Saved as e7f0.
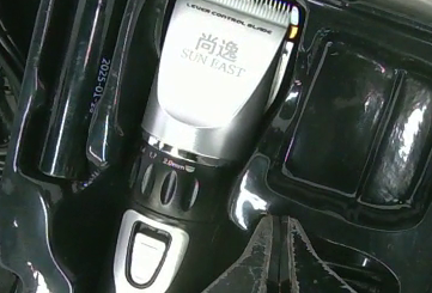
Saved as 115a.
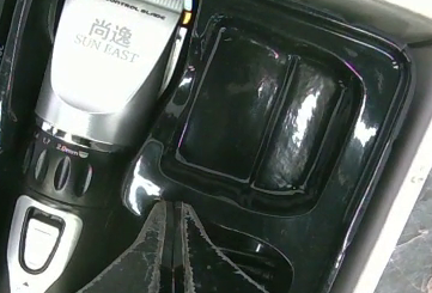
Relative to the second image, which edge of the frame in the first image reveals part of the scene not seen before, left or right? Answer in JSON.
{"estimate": "left"}
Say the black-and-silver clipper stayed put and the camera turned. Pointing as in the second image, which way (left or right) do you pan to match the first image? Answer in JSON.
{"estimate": "left"}
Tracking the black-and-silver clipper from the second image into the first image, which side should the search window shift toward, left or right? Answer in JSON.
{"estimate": "right"}
